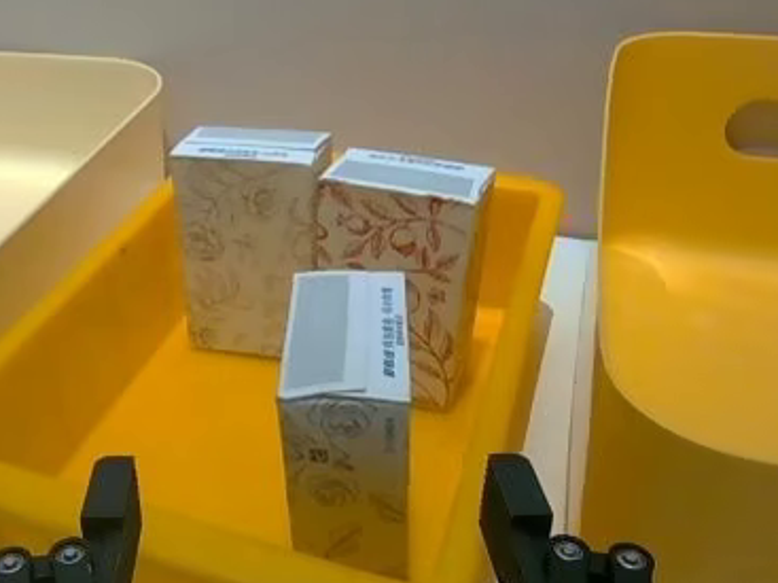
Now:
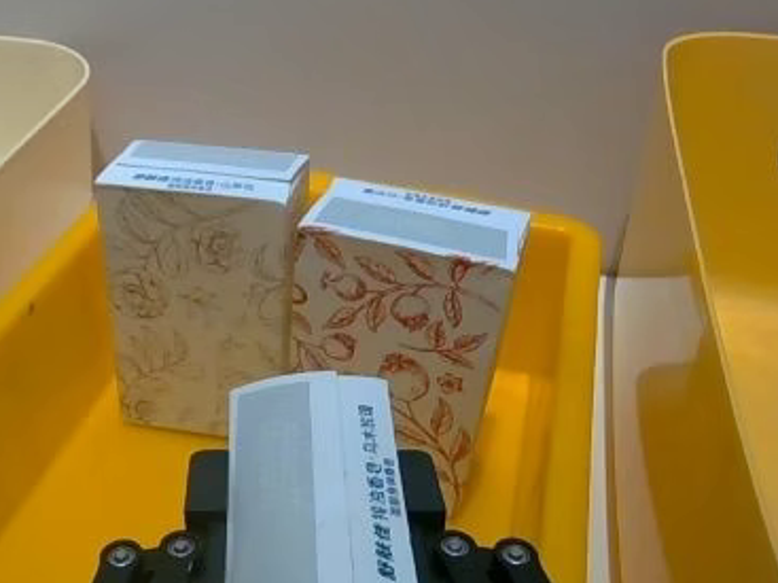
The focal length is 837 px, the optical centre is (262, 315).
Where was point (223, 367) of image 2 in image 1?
[267, 299]
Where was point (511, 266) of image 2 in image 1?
[473, 201]
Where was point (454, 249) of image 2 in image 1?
[431, 190]
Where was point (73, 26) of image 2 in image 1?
[148, 46]
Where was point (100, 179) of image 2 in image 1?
[173, 152]
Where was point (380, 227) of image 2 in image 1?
[378, 178]
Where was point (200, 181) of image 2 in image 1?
[247, 151]
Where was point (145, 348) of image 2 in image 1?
[207, 285]
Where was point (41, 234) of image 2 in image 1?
[125, 209]
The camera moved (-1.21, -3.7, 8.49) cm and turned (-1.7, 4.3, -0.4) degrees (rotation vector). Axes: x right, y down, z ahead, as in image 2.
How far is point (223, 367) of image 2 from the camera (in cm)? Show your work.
Same point in image 1: (267, 299)
Lens distortion: small
With the camera's turn undone = (267, 299) rotated by (1.7, -4.3, 0.4) degrees = (204, 274)
Parallax in y = 274 - 367 = -93 px
Pixels from centre = 274 - 315 = -41 px
Depth = (focal length * move down - pixels from centre * move ahead) / parallax = (837 * (-3.7) - (-41) * 8.49) / (-93) = (-3096.9 - (-348.09)) / (-93) = -2748.81 / (-93) = 29.6 cm
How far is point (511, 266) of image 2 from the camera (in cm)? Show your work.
Same point in image 1: (473, 201)
Lens distortion: small
With the camera's turn undone = (473, 201) rotated by (1.7, -4.3, 0.4) degrees = (409, 179)
Parallax in x = 409 - 511 = -102 px
Pixels from centre = 409 - 262 = 147 px
Depth = (focal length * move right - pixels from centre * move ahead) / parallax = (837 * (-1.21) - 147 * 8.49) / (-102) = (-1012.77 - 1248.03) / (-102) = -2260.8 / (-102) = 22.2 cm
